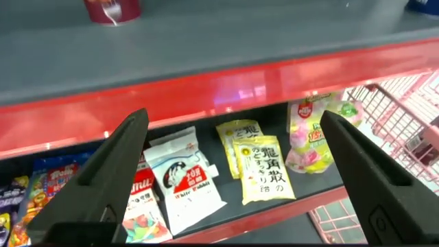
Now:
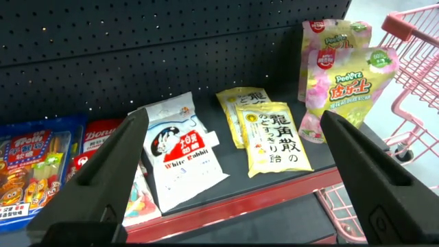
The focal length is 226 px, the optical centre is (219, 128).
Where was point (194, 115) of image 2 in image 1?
[198, 151]
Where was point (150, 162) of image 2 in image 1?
[162, 193]
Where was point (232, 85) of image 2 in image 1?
[230, 118]
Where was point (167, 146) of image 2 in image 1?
[176, 179]
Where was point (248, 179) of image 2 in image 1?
[243, 206]
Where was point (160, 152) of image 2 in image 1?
[170, 185]
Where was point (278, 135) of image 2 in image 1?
[268, 167]
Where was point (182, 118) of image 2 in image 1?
[188, 153]
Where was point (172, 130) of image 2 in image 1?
[180, 164]
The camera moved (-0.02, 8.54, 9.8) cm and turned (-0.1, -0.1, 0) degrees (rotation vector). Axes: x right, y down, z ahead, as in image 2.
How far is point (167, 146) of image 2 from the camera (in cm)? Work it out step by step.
In image 1: (176, 179)
Lens distortion: small
With the camera's turn undone = (176, 179) rotated by (0.1, 0.1, 0) degrees = (176, 179)
Disparity in y = 179 - 146 = 33 px
Pixels from centre = 179 - 128 = 51 px
Depth = (focal length * move down - pixels from centre * move ahead) / disparity = (226 * 8.54 - 51 * 9.8) / 33 = (1930.04 - 499.8) / 33 = 1430.24 / 33 = 43.3 cm
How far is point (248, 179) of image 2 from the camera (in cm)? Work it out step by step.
In image 1: (243, 206)
Lens distortion: small
With the camera's turn undone = (243, 206) rotated by (0.1, 0.1, 0) degrees = (243, 206)
Disparity in y = 206 - 179 = 27 px
Pixels from centre = 206 - 128 = 78 px
Depth = (focal length * move down - pixels from centre * move ahead) / disparity = (226 * 8.54 - 78 * 9.8) / 27 = (1930.04 - 764.4) / 27 = 1165.64 / 27 = 43.2 cm
